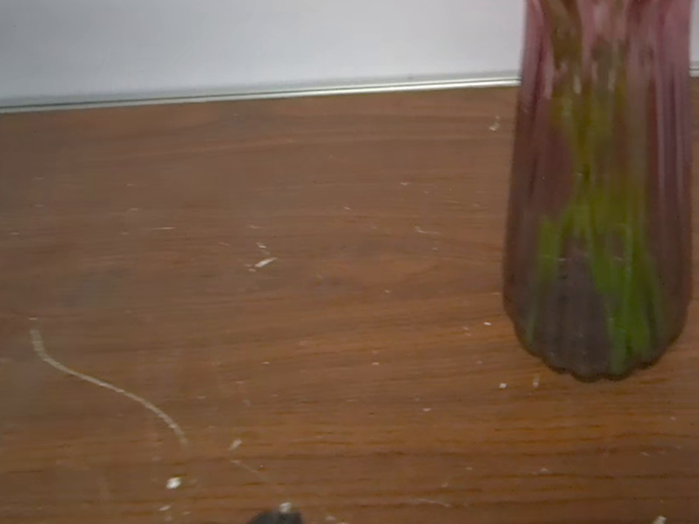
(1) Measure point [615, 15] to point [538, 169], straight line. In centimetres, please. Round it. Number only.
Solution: 7
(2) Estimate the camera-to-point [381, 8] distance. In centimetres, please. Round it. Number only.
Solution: 50
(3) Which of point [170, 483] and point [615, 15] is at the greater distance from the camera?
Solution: point [170, 483]
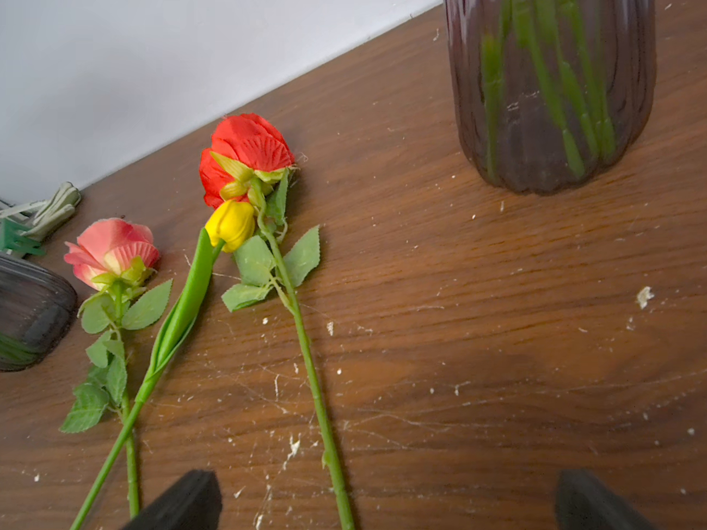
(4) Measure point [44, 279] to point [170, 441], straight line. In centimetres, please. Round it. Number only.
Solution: 27
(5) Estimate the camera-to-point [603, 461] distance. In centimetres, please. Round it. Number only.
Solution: 14
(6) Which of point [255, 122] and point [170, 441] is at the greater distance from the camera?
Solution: point [255, 122]
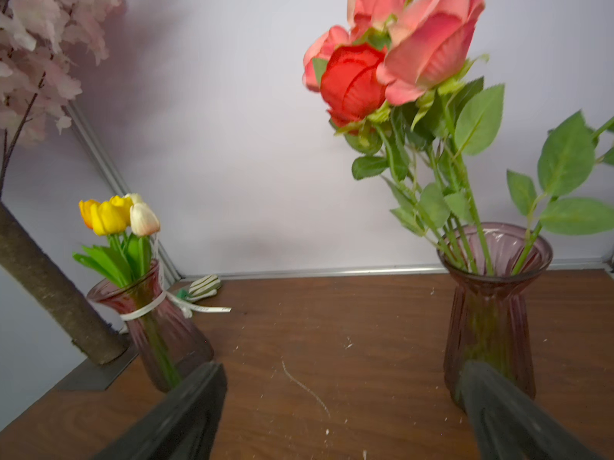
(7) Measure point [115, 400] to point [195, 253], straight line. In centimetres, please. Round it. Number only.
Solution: 40
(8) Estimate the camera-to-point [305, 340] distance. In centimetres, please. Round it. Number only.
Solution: 52
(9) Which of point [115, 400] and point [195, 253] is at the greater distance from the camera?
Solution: point [195, 253]
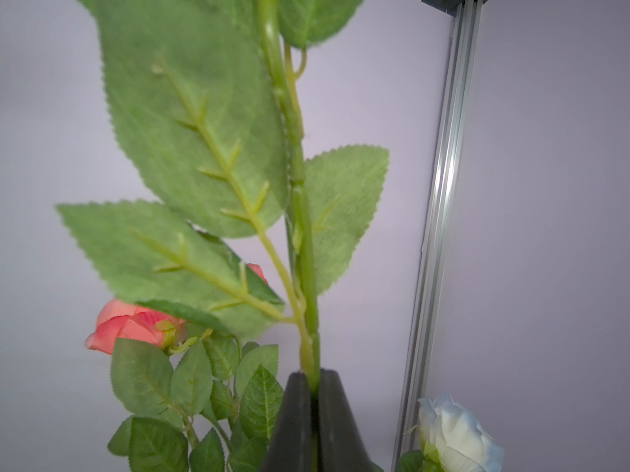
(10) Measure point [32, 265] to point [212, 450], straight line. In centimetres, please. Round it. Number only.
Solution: 36
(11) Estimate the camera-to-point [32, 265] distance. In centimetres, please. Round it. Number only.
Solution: 34
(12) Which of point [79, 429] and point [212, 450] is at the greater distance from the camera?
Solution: point [79, 429]
